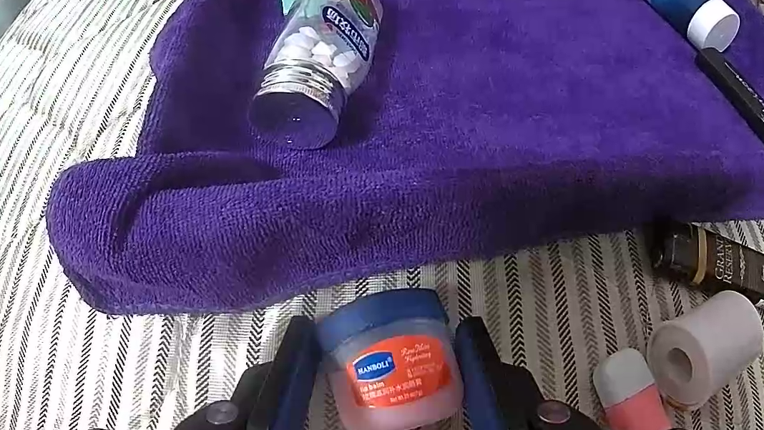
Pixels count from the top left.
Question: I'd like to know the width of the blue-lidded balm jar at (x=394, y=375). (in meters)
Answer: 0.03 meters.

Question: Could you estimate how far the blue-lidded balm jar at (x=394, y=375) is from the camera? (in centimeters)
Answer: 10 centimeters.

